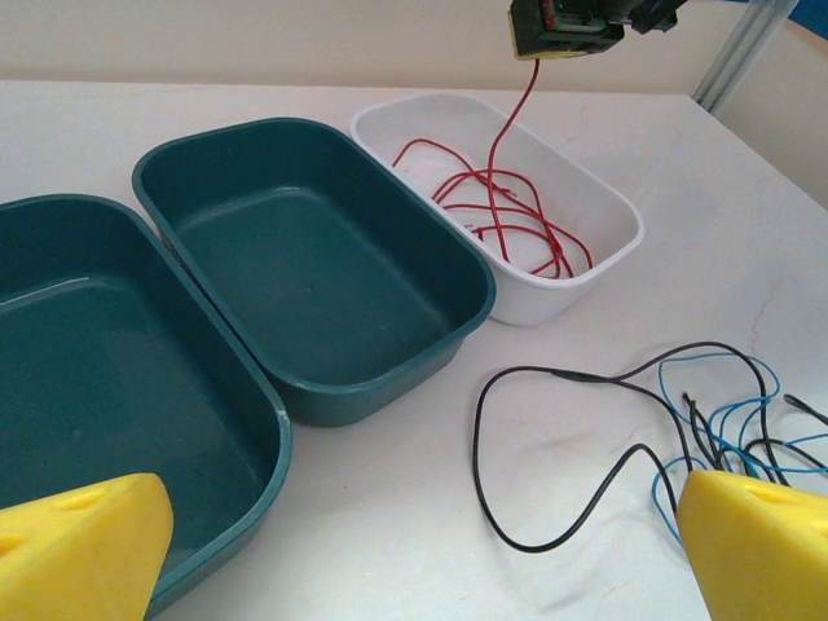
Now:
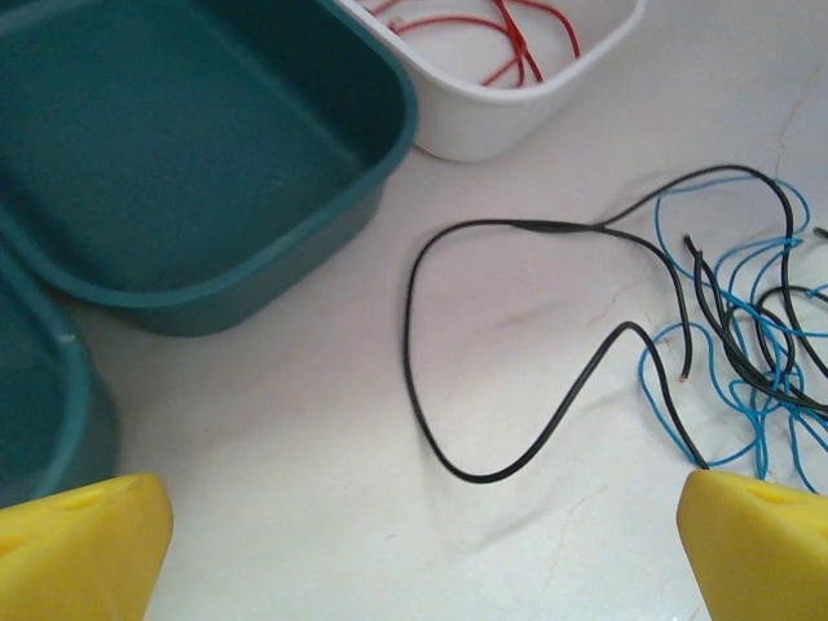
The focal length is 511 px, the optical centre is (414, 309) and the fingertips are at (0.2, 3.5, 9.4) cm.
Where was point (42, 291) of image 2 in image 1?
[263, 373]
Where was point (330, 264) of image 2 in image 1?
[419, 389]
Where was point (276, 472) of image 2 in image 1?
[375, 536]
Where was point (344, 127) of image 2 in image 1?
[435, 295]
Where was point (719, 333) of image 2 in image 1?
[714, 465]
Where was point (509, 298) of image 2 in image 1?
[550, 426]
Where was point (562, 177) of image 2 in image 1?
[587, 342]
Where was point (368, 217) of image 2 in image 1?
[450, 359]
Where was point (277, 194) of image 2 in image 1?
[383, 335]
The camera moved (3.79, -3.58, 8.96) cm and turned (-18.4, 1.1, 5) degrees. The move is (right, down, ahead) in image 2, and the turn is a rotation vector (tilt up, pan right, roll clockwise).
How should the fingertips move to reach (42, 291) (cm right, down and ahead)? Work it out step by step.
In image 1: (263, 373)
Lens distortion: small
With the camera's turn undone = (263, 373) rotated by (18.4, -1.1, -5) degrees = (250, 221)
Shift in x = 250 - 42 = 208 px
Pixels from centre = 250 - 414 = -164 px
Depth = (focal length × move right - pixels from centre × move ahead) / shift = (511 × 3.79 - (-164) × 8.96) / 208 = (1936.69 - (-1469.44)) / 208 = 3406.13 / 208 = 16.4 cm
Right of the camera ≈ -12.1 cm
Down from the camera ≈ -0.6 cm
From the fingertips = (right, down, depth) - fingertips = (-12.1, -0.6, 16.4) - (0.2, 3.5, 9.4) = (-12.3, -4.1, 7.0) cm
Between the fingers? no
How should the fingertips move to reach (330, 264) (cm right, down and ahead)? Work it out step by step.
In image 1: (419, 389)
Lens distortion: small
With the camera's turn undone = (419, 389) rotated by (18.4, -1.1, -5) degrees = (409, 223)
Shift in x = 409 - 330 = 79 px
Pixels from centre = 409 - 414 = -5 px
Depth = (focal length × move right - pixels from centre × move ahead) / shift = (511 × 3.79 - (-5) × 8.96) / 79 = (1936.69 - (-44.8)) / 79 = 1981.49 / 79 = 25.1 cm
Right of the camera = (x - centre x) × depth / focal length = (330 - 414) × 25.1 / 511 = -4.1 cm
Down from the camera = (y - centre y) × depth / focal length = (264 - 309) × 25.1 / 511 = -2.2 cm
From the fingertips = (right, down, depth) - fingertips = (-4.1, -2.2, 25.1) - (0.2, 3.5, 9.4) = (-4.3, -5.7, 15.7) cm
Between the fingers? no
